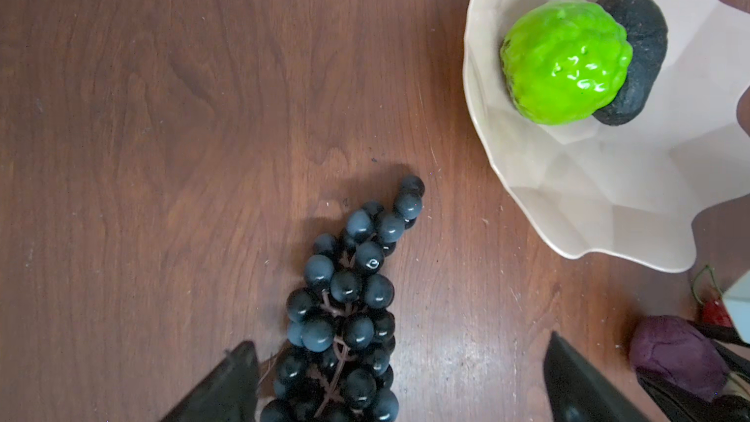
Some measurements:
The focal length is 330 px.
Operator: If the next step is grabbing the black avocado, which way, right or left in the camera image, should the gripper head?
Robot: right
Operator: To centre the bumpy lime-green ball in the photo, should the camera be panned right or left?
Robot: right
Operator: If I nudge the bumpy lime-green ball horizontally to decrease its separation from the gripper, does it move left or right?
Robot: left
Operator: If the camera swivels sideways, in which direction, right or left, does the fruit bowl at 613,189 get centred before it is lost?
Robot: right
